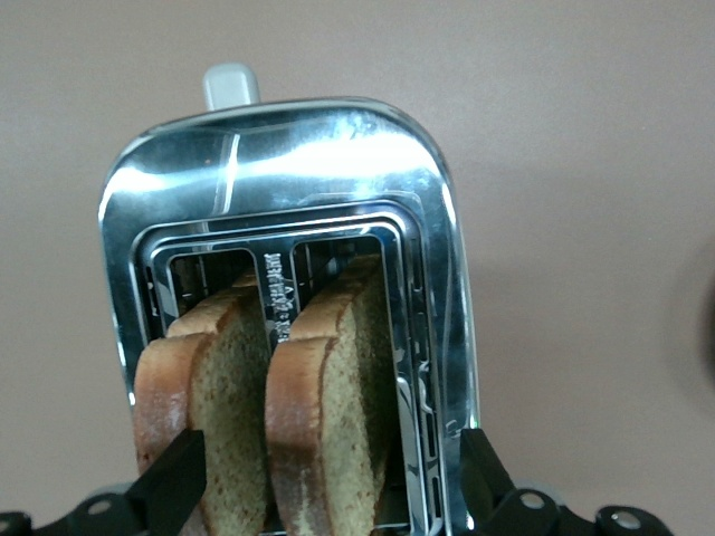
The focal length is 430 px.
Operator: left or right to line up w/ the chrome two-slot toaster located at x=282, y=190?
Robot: left
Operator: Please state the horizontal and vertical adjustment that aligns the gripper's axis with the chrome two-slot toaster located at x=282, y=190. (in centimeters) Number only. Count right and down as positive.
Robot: -2.0, -9.3
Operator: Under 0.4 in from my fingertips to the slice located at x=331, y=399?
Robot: no
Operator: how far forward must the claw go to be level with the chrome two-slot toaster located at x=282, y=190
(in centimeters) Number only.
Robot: 0.9
